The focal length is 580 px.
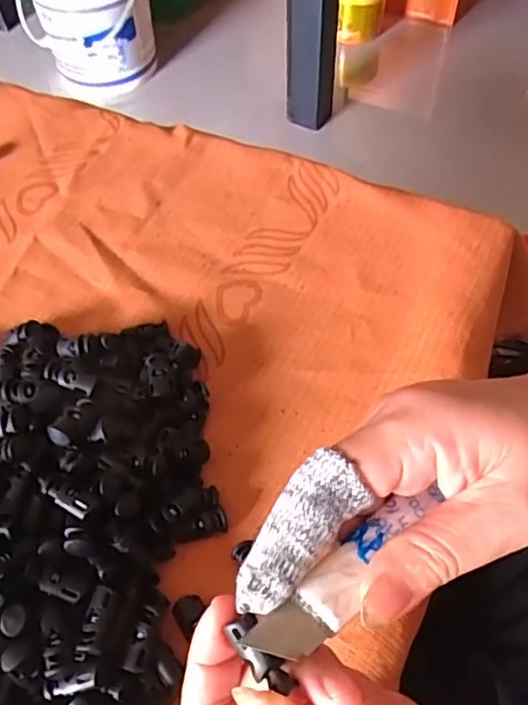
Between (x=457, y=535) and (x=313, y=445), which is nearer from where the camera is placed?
(x=457, y=535)

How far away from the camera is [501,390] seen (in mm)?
187

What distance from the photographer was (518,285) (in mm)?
421

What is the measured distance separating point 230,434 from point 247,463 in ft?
0.064

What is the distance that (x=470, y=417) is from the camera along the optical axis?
17.6 cm

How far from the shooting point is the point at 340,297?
0.373m

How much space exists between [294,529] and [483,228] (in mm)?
298

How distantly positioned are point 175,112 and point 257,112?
0.239m

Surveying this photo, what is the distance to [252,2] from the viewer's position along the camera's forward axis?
165.0 centimetres

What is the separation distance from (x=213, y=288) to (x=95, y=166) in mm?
151

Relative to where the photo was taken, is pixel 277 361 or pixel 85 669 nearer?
pixel 85 669

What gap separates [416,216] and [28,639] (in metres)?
0.342

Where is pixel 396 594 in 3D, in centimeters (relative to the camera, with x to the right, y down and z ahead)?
(3.9, 7.2, 16.4)

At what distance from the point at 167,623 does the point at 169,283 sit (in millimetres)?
214

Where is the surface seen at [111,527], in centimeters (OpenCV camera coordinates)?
(-6.8, 8.0, 25.3)

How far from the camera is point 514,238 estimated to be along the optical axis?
0.401 metres

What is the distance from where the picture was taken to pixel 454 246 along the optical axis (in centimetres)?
39.1

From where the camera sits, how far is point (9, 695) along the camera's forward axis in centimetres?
22.2

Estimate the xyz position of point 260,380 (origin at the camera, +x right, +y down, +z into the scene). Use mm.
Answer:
(-2, 18, 338)

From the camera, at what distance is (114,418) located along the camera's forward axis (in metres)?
0.288

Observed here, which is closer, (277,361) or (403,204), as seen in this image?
(277,361)

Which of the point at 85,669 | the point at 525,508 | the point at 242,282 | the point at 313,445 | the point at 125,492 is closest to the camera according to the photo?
the point at 525,508

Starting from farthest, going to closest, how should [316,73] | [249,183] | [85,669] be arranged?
[316,73] > [249,183] > [85,669]
